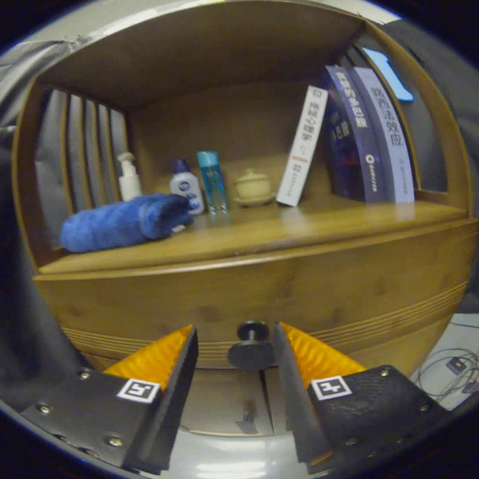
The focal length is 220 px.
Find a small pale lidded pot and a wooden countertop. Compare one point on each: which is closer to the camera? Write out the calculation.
Small pale lidded pot: at (253, 187), depth ≈ 40.1 cm
Wooden countertop: at (272, 232), depth ≈ 20.4 cm
Comparison: 20.4 < 40.1
Closer to the camera: wooden countertop
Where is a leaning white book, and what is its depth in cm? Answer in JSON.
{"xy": [302, 145], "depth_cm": 30.7}
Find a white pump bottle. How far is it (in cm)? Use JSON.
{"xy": [128, 178], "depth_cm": 41.2}
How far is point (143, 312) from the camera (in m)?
0.183
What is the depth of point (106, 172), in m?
0.387
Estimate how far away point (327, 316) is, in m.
0.173
